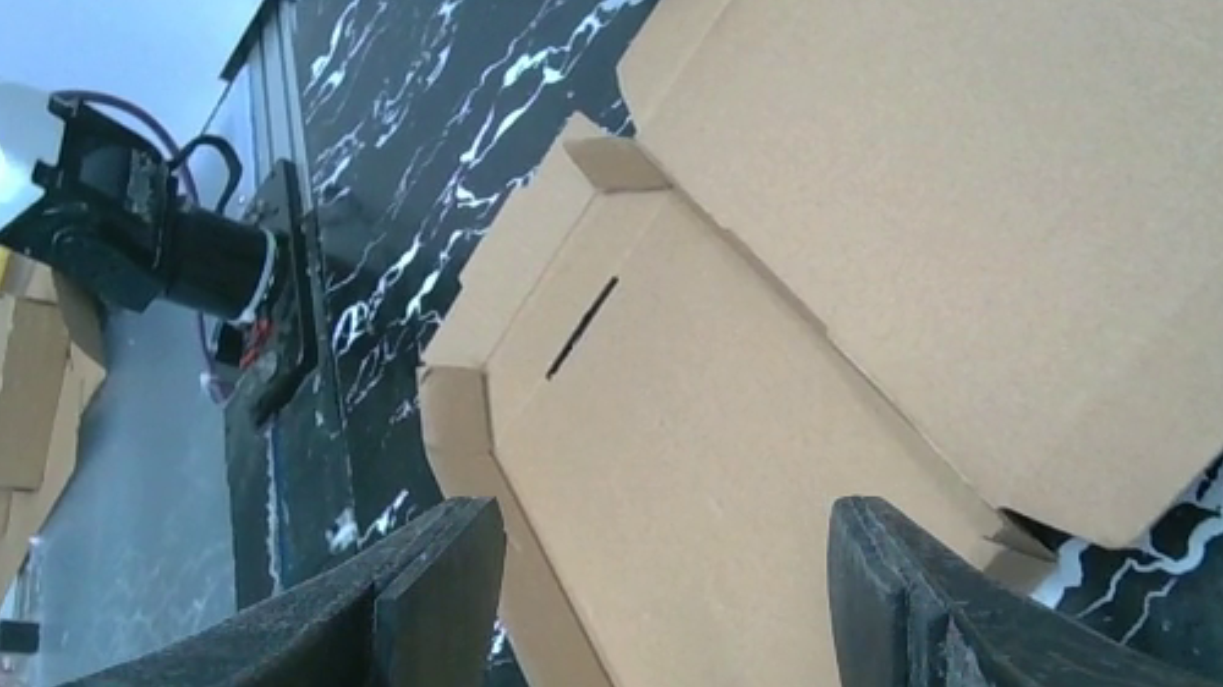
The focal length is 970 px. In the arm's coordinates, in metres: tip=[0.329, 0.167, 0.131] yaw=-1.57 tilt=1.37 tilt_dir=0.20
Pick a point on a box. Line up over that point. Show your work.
Box: pixel (1043, 130)
Going straight down, the gripper lands at: (1000, 619)
Error right in the image ≈ 0.042 m
Error up in the image ≈ 0.098 m
Image right, in the arm's axes = (cos(yaw), sin(yaw)) = (cos(-1.57), sin(-1.57)) = (0.001, -1.000)
Image up, in the arm's axes = (-sin(yaw), cos(yaw)) = (1.000, 0.001)
Move = error right × image right + error up × image up = 0.042 × (0.001, -1.000) + 0.098 × (1.000, 0.001) = (0.098, -0.042) m
Goal = tip + move = (0.329, 0.167) + (0.098, -0.042) = (0.427, 0.125) m
Distance to move = √(0.098² + (-0.042)²) = 0.107 m
Lined up before the move (within 0.02 m)? 0.107 ≥ 0.02, so no
